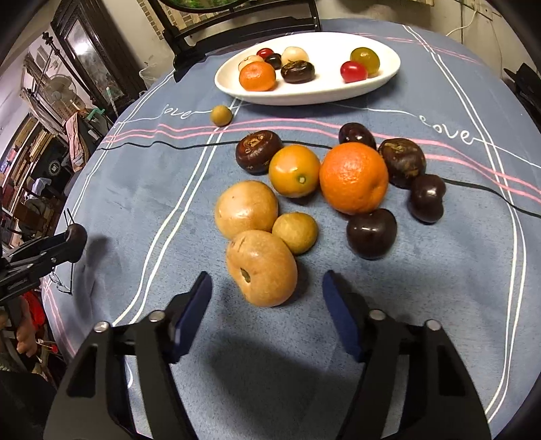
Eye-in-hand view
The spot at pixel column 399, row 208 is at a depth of 12.6 cm.
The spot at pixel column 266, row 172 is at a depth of 17.4 cm.
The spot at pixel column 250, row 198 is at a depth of 13.1 cm.
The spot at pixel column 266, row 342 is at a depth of 11.2 cm.
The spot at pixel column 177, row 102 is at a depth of 30.3 cm.
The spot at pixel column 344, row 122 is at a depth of 17.4 cm.
